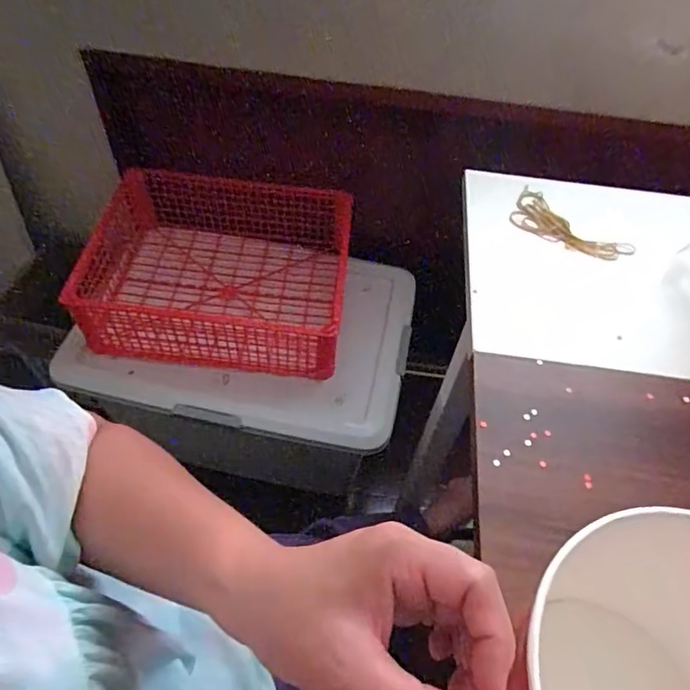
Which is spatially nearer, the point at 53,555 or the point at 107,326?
the point at 53,555

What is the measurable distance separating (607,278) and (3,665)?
1.905 feet

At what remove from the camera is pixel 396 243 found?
3.551ft

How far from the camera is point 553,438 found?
0.42 metres

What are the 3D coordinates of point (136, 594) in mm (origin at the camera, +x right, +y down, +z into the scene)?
(-144, 172, 358)

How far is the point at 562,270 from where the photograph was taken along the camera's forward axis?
56.9 centimetres

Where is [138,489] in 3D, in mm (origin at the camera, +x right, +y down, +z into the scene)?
(-124, 87, 310)

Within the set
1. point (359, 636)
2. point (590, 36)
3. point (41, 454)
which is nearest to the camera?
point (359, 636)

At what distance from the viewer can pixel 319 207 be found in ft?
3.38

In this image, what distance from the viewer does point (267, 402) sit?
0.90m

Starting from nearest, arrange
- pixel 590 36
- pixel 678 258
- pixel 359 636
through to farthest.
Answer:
1. pixel 359 636
2. pixel 678 258
3. pixel 590 36

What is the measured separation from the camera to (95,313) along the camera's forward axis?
875 mm

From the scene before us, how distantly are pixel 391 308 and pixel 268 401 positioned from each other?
1.023ft

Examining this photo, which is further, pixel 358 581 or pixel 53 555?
pixel 53 555

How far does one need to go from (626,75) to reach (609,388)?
749 millimetres

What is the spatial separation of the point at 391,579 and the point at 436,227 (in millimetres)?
907

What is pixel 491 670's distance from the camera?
0.19 metres

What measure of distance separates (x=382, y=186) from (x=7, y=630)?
89.2 centimetres

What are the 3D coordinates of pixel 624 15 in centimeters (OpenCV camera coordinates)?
(45.2, -53.2, 83.7)

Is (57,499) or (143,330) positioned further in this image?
(143,330)

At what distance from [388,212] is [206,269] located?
39.2 cm

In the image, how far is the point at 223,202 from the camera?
1.07 m

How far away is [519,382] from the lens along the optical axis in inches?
17.96
